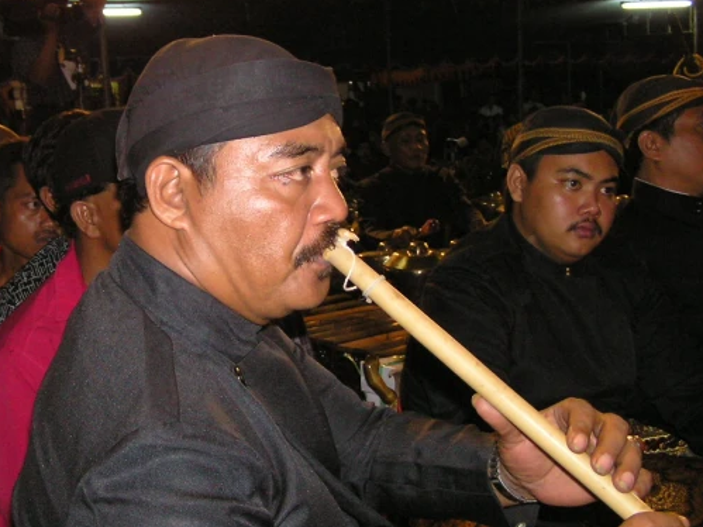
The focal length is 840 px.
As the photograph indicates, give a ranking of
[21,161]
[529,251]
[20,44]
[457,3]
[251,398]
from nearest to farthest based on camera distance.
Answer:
[251,398] → [529,251] → [21,161] → [20,44] → [457,3]

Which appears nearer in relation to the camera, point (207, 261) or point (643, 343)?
point (207, 261)

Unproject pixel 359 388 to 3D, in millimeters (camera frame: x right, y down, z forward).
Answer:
(33, 513, 3451)

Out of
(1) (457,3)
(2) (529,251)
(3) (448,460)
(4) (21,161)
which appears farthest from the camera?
(1) (457,3)

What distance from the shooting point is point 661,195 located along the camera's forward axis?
3420 millimetres

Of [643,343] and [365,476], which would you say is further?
[643,343]

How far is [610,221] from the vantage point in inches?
109

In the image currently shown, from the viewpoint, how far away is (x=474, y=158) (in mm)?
9294

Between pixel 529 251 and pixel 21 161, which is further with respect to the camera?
pixel 21 161

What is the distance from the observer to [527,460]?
1653 millimetres

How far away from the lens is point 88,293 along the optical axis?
58.4 inches

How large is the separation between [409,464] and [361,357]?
1.50 m

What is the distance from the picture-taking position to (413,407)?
272cm

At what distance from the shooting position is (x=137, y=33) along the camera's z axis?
1241 centimetres

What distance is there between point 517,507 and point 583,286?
3.98 ft

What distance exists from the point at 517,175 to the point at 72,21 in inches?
134

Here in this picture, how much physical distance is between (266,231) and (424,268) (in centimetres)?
243

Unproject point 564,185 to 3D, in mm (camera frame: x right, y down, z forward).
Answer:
(674, -249, 2719)

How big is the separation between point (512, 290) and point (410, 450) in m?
0.96

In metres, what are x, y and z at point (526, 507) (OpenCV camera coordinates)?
(0.35, 0.50, 1.74)

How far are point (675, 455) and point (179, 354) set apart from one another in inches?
79.2

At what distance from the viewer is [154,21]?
12271 millimetres

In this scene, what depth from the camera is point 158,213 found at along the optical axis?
147cm
